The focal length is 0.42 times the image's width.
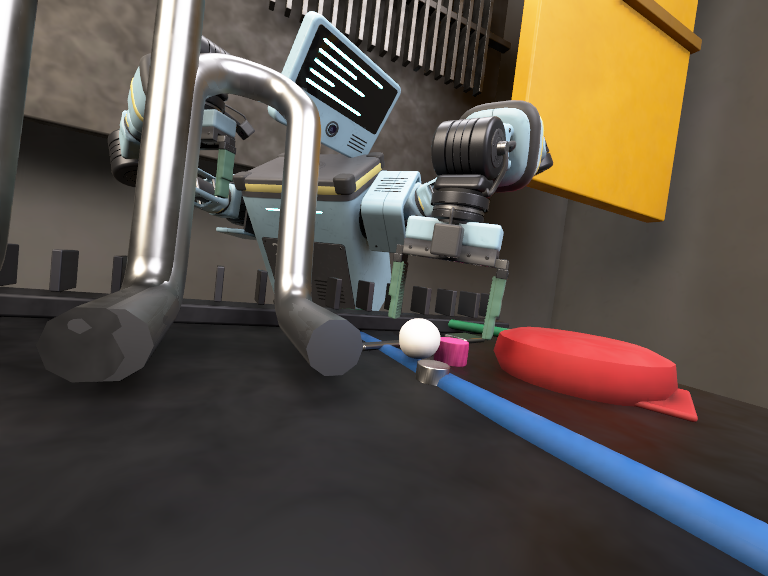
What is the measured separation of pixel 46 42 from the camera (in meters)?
1.017

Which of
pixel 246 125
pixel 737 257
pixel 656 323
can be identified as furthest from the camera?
pixel 656 323

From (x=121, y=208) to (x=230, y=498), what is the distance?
159.6cm

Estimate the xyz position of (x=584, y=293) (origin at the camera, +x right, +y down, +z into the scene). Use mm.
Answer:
(1330, 36, 2277)

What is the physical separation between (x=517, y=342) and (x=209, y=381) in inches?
13.43

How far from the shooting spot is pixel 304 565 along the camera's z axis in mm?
126

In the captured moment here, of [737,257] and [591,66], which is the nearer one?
[591,66]

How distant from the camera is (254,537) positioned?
0.136 metres

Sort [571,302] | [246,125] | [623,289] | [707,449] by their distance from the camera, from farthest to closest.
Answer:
[571,302] > [623,289] > [246,125] > [707,449]

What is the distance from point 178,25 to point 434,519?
566 millimetres

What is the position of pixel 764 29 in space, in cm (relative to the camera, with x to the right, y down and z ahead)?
(177.9, -120.9, 160.5)

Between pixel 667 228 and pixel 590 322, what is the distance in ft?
2.238

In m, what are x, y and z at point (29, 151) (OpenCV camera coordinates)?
(-1.269, -0.489, 1.229)

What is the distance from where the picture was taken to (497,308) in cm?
39.9

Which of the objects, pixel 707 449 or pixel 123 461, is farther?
pixel 707 449

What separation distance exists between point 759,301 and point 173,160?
2254mm

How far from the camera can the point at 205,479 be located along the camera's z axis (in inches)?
6.58

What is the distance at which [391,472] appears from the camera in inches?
7.55

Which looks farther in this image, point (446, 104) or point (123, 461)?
point (446, 104)

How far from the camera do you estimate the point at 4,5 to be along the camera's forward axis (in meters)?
0.352

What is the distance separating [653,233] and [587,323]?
648 mm

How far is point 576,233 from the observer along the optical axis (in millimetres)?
2366

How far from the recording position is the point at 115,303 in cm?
24.9
